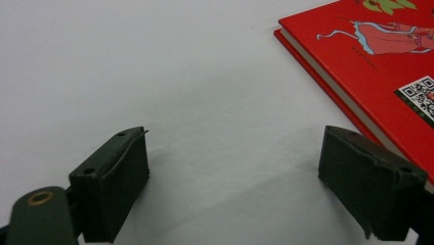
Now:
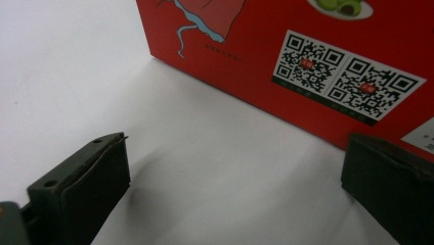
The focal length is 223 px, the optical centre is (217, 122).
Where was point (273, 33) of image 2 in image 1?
moved
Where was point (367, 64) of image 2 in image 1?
out of view
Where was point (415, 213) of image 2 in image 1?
on the gripper
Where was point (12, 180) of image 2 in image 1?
[276, 80]
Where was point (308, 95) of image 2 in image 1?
on the gripper
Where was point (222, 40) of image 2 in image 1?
moved
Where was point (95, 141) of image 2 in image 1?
on the gripper
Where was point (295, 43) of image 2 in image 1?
on the gripper
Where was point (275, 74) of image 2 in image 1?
on the gripper
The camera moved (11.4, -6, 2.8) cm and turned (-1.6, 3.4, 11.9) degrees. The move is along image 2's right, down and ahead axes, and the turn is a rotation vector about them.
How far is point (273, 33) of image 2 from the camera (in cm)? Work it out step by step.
Same point in image 1: it moved, so can't triangulate
Depth ≈ 7.0 cm
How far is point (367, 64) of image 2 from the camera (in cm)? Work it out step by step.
Same point in image 1: out of view, so can't triangulate
Depth ≈ 6.1 cm
